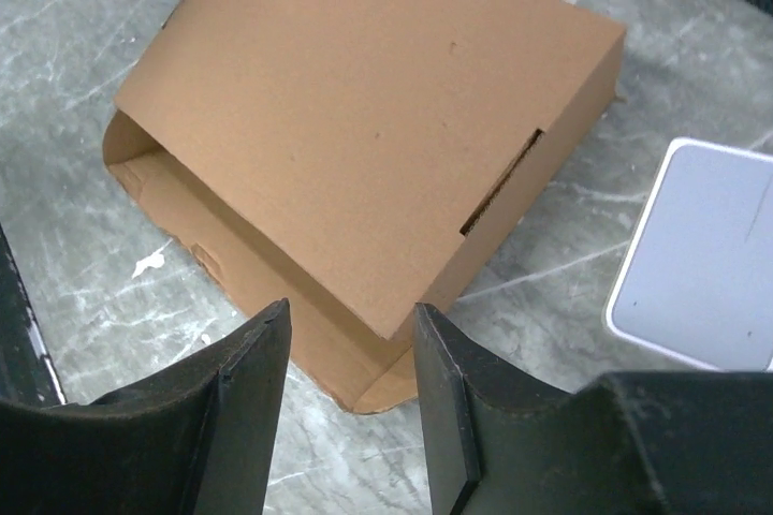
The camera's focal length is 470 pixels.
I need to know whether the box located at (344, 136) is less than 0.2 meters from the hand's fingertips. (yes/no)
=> Yes
